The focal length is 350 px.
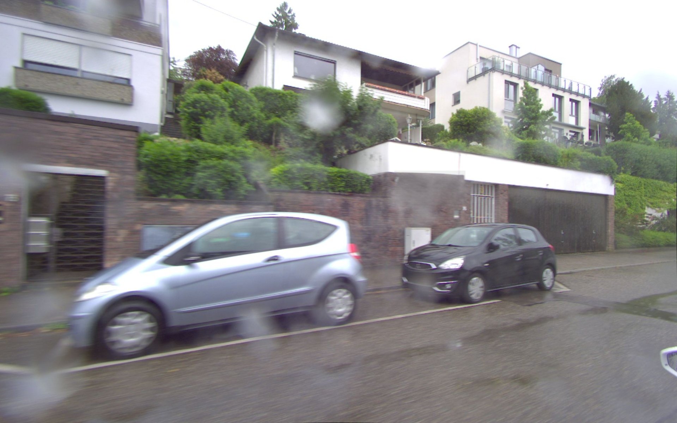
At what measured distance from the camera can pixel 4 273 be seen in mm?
6403

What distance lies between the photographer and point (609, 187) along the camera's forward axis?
57.6 feet

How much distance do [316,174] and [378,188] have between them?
7.25 ft

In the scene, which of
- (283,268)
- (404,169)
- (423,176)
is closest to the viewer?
(283,268)

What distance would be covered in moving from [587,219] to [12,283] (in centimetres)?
2104

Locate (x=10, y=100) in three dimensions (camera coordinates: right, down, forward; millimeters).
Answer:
(-10453, -3462, 10988)

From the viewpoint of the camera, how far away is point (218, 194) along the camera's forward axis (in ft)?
28.3

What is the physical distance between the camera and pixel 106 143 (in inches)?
282

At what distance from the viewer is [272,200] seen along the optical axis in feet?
29.6

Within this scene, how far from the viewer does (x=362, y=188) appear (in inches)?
431

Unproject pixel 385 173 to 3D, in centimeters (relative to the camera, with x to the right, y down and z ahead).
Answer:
(138, -121, 1084)

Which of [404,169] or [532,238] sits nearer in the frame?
[532,238]

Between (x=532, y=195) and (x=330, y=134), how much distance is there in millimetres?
9123

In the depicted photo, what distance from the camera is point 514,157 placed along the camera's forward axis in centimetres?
1384

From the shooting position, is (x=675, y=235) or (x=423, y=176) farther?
(x=675, y=235)

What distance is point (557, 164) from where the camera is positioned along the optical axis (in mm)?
17543

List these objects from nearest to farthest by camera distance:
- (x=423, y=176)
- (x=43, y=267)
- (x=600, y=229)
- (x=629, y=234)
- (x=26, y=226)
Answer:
1. (x=26, y=226)
2. (x=43, y=267)
3. (x=423, y=176)
4. (x=600, y=229)
5. (x=629, y=234)

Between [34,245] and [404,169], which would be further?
[404,169]

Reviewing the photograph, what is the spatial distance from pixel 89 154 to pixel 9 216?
5.63ft

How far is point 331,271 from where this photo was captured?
491 cm

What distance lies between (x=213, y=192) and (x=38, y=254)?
354 cm

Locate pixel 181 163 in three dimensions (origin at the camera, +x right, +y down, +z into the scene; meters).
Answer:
(-4.05, -1.24, 8.81)

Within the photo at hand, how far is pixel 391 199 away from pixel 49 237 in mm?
8430
